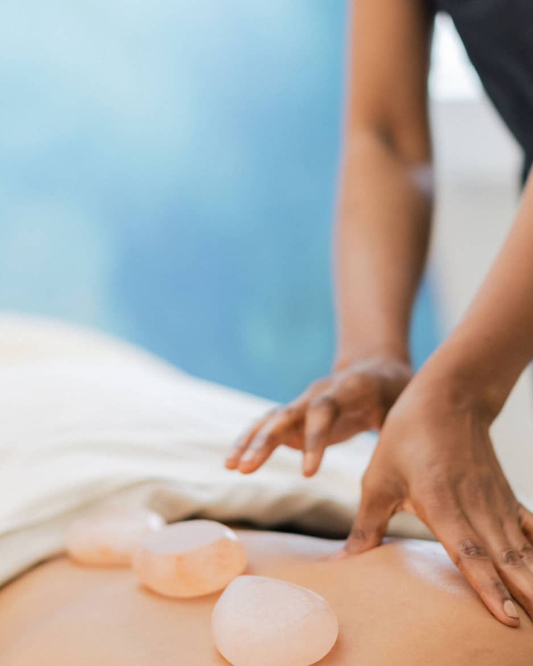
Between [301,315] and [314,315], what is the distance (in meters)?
0.05

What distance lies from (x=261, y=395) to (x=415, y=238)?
1.97 meters

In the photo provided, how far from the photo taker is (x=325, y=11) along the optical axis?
325cm

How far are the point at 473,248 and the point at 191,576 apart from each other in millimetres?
2213

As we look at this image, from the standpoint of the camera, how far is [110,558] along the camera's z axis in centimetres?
94

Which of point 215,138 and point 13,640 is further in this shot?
point 215,138

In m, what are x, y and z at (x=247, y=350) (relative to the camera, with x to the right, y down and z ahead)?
(-0.07, 0.06, 3.29)

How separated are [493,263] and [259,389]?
244 cm

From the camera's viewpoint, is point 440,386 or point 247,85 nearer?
point 440,386

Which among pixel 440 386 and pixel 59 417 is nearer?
pixel 440 386

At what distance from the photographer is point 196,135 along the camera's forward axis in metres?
3.22

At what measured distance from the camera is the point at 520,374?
2.92 feet

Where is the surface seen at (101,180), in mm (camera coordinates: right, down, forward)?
(-548, -507, 3184)

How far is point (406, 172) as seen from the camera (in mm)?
1430

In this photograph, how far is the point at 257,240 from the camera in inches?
129

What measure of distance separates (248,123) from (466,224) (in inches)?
34.2

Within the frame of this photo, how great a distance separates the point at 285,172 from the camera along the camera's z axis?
3290mm

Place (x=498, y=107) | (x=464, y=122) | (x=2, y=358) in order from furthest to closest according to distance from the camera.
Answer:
(x=464, y=122), (x=2, y=358), (x=498, y=107)

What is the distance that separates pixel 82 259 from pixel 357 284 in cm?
203

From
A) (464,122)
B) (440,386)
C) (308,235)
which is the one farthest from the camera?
(308,235)

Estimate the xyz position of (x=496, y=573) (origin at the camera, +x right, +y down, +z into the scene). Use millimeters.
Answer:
(182, 191, 727)

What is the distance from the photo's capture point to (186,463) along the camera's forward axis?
114 cm

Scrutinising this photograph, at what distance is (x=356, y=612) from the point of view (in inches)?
29.4
